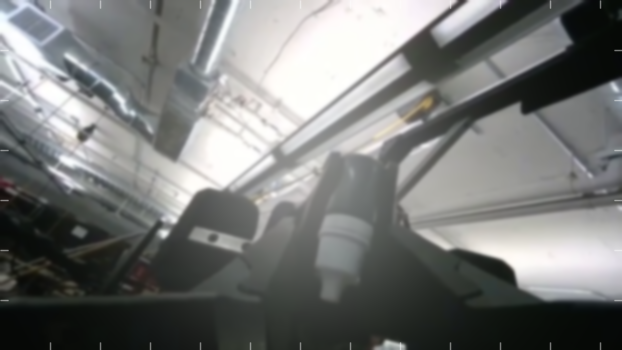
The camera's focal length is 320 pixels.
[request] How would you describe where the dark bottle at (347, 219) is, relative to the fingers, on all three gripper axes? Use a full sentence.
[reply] In the end effector's own frame, reaching the dark bottle at (347, 219) takes a move of 0.0 in to the right, 0.4 in up and 0.4 in back.
